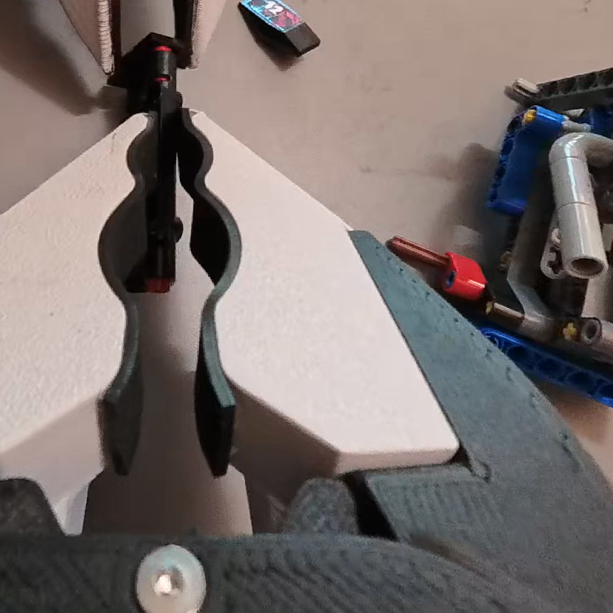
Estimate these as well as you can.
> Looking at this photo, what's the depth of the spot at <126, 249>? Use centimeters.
10.0 cm
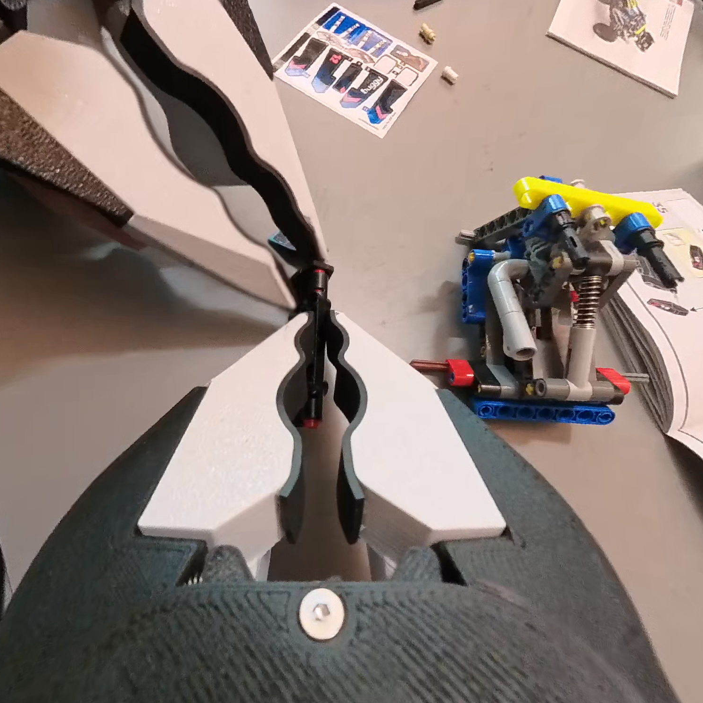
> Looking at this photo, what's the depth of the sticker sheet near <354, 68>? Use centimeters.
22.8 cm
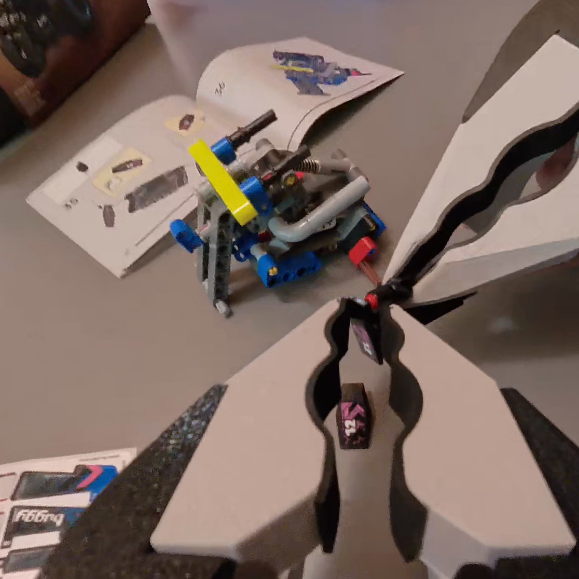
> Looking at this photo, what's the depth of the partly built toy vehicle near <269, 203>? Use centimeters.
18.6 cm
